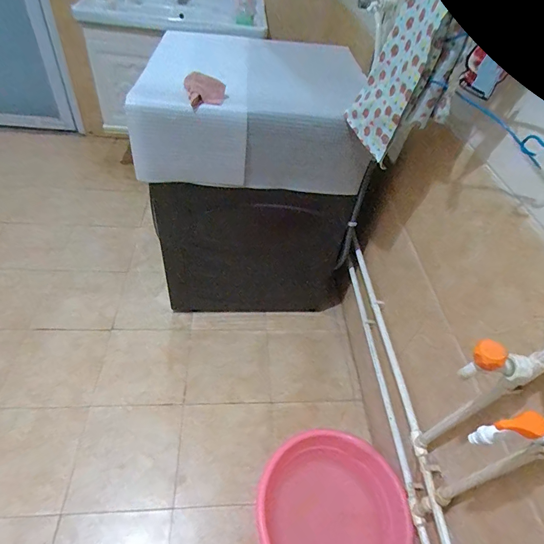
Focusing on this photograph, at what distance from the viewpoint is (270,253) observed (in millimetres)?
1289

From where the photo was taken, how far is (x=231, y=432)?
3.745ft

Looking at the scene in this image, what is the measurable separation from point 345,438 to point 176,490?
510mm

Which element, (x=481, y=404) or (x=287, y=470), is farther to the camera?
(x=287, y=470)

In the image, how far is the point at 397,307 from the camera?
41.37 inches

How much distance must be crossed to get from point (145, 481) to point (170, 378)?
1.041ft

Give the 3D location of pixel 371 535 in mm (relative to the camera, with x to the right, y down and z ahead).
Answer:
(262, 696, 960)

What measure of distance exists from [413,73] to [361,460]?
980 millimetres

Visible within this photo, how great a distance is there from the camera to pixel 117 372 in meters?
1.223

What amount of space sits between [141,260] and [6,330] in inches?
21.36

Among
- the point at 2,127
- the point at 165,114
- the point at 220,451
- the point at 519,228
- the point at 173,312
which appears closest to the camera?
the point at 519,228

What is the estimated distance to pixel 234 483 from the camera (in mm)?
1060

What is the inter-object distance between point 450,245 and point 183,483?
3.169 feet

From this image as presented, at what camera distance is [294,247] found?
1269 millimetres

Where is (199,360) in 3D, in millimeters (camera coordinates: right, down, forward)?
(-263, 322, 1322)

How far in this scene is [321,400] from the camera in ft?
4.077

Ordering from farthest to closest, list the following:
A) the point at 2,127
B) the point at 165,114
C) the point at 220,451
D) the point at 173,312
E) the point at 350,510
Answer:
1. the point at 2,127
2. the point at 173,312
3. the point at 220,451
4. the point at 350,510
5. the point at 165,114

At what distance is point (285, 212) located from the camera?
116.5 cm

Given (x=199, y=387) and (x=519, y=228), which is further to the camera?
(x=199, y=387)

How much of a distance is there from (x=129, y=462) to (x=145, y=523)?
0.541ft

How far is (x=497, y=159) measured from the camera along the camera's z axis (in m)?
0.680

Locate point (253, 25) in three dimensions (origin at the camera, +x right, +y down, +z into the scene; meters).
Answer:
(-0.079, -1.064, 1.570)

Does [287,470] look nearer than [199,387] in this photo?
Yes
